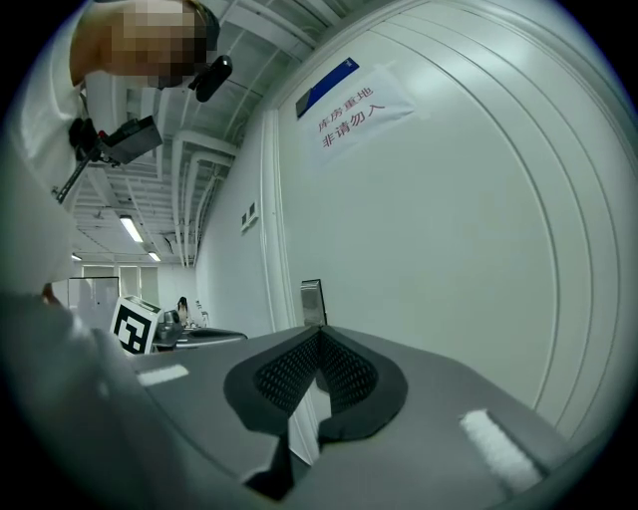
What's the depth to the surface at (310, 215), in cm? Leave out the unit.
39

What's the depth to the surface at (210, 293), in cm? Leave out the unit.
167

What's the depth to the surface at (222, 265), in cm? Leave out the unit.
109

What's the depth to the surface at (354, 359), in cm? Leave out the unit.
7

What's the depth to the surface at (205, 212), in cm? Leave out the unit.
181

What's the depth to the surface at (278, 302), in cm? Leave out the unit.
46

